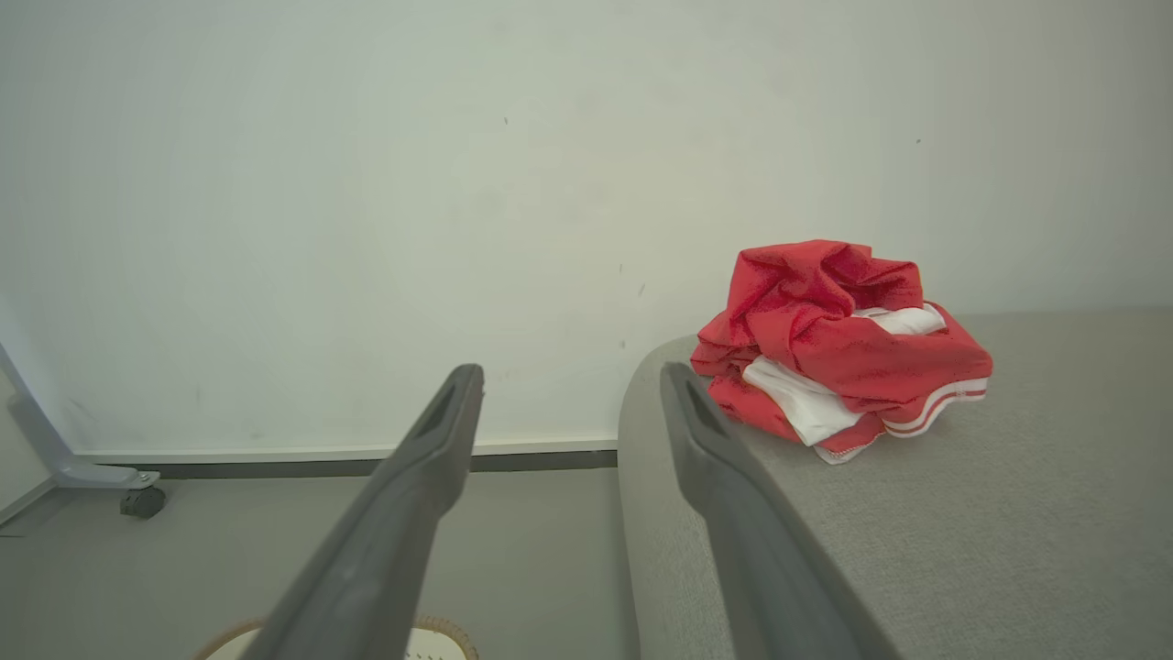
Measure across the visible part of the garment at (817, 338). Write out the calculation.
Actual size: about 17.6 cm
Edges: (728, 299), (959, 400)
Size in pixels = sqrt((959 - 728)^2 + (400 - 299)^2) = 252 px
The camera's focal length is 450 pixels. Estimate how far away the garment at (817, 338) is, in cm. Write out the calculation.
Distance from the camera = focal length * actual size / size in pixels = 450 * 17.6 / 252 = 31.4 cm
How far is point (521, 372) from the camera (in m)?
0.745
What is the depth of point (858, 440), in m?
0.313
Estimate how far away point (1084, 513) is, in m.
0.254
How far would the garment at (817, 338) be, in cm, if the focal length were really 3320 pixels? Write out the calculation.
Distance from the camera = focal length * actual size / size in pixels = 3320 * 17.6 / 252 = 231.9 cm
